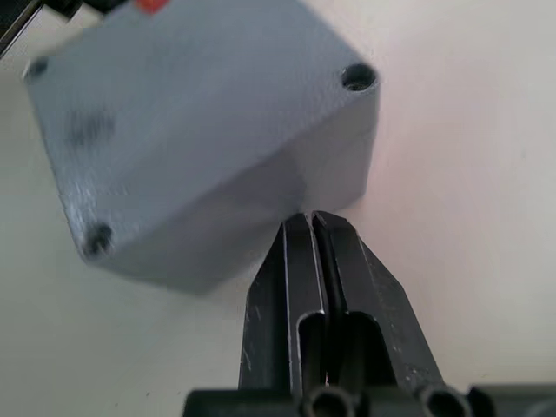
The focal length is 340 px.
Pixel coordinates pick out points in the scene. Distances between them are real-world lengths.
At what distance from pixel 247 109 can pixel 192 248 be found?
34mm

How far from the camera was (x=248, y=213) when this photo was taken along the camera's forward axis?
79 mm

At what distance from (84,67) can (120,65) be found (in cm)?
1.1

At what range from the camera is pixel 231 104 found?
73 mm

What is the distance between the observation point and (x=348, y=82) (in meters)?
0.073

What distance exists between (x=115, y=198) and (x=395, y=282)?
0.060m

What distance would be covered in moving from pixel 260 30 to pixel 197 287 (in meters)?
0.070

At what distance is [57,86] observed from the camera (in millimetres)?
88

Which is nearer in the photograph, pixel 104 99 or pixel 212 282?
pixel 104 99

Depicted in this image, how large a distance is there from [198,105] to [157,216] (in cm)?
2.6

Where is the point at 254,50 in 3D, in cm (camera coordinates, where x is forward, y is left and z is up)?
(7.6, 0.6, 3.5)

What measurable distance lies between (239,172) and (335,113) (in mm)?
23

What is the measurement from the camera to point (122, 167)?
72mm

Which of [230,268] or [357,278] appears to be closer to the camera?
[357,278]

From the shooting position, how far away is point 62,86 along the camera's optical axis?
87mm

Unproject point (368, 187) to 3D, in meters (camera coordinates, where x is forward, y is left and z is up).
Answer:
(0.116, -0.030, 0.007)

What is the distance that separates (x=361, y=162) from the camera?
0.294ft

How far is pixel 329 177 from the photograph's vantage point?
86 millimetres

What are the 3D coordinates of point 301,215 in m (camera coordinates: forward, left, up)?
(0.094, -0.006, -0.002)

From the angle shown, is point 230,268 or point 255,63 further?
point 230,268

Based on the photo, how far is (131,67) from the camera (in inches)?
3.29
